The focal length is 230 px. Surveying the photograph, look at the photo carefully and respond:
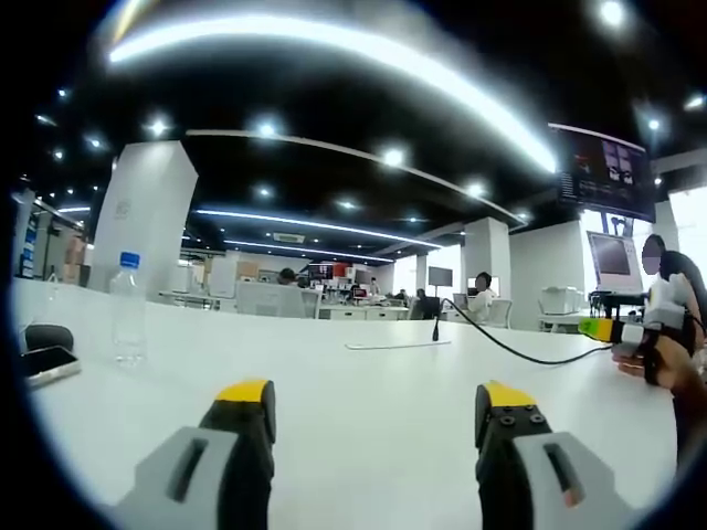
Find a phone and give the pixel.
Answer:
[51,362]

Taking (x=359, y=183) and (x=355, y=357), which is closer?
(x=355, y=357)

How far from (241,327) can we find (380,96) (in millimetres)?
2532

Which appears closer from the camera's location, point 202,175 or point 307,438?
point 307,438

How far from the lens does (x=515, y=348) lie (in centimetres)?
51.1

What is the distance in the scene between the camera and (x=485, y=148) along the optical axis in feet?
8.446

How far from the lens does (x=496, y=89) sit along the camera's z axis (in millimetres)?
1526

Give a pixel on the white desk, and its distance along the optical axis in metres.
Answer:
(365, 387), 0.290 metres

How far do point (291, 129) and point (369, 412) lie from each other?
10.659 ft

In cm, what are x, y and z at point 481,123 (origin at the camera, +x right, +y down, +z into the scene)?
(131.7, -177.6, 213.5)

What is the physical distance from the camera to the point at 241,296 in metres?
1.009

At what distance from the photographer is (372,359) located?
0.442 m

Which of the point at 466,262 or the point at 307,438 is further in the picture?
the point at 466,262

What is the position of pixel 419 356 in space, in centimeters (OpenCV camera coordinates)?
(10.6, 18.1, 47.6)

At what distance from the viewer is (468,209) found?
438.6 centimetres

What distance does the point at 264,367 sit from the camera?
1.056 ft

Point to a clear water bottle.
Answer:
[129, 311]

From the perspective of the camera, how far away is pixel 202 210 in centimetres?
440.0

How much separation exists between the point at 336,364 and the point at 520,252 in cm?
594.2

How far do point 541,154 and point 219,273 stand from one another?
3.852 metres
